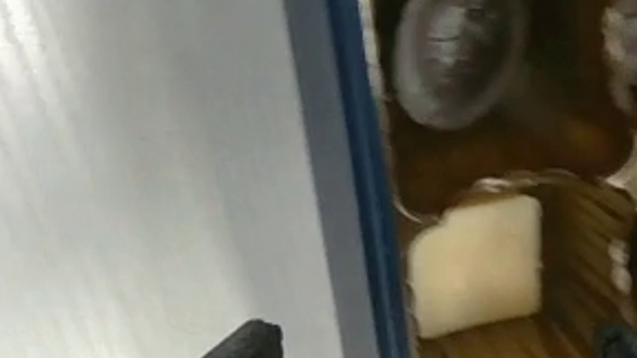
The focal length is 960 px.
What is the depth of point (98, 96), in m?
0.179
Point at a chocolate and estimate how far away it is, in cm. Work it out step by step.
Pixel: (461, 40)
Opposite edges: (402, 18), (525, 45)
Span in pixels = sqrt((525 - 402)**2 + (45 - 18)**2) = 126 px
Real span ~ 2.4 cm
Distance = focal length * real span / span in pixels = 960 * 2.4 / 126 = 18.3 cm
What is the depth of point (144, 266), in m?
0.193
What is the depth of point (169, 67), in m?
0.180
